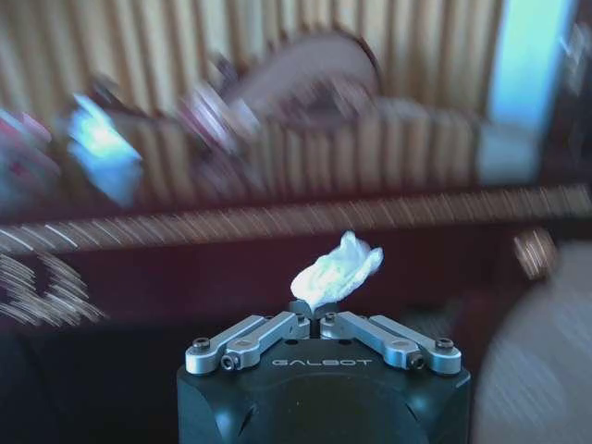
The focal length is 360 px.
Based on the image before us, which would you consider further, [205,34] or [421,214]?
[205,34]

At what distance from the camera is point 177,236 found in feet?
1.199

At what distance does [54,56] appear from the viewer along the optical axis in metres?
2.173

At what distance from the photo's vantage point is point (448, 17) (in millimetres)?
2161

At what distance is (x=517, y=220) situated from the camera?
15.15 inches

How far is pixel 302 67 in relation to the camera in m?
1.800

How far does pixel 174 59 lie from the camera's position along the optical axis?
2.238 metres

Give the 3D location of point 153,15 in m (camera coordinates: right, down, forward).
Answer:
(-0.824, -1.237, 2.118)

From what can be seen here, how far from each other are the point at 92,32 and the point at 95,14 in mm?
103

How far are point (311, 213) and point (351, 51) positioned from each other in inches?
67.22

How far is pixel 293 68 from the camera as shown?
180.8 centimetres

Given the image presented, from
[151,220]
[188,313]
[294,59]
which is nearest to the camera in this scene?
[151,220]

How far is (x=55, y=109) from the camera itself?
2.304 metres

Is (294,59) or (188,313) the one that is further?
(294,59)

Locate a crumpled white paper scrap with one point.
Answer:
[335, 269]

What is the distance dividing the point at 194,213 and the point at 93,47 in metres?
2.370

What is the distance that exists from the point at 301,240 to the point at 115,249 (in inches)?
7.50

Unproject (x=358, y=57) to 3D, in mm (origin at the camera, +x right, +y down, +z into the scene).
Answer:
(332, -841, 1818)
